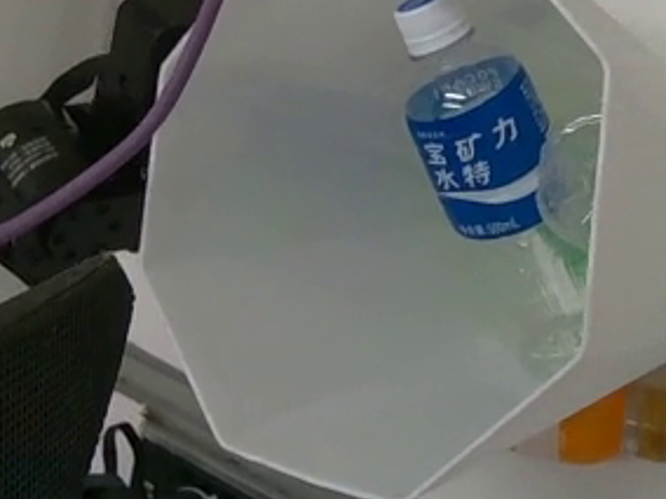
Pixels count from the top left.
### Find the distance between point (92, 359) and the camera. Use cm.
14 centimeters

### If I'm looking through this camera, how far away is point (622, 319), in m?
0.32 meters

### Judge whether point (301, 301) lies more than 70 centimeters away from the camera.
no

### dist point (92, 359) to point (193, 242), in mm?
287 millimeters

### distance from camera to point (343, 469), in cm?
34 centimeters

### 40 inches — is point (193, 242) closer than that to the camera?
yes

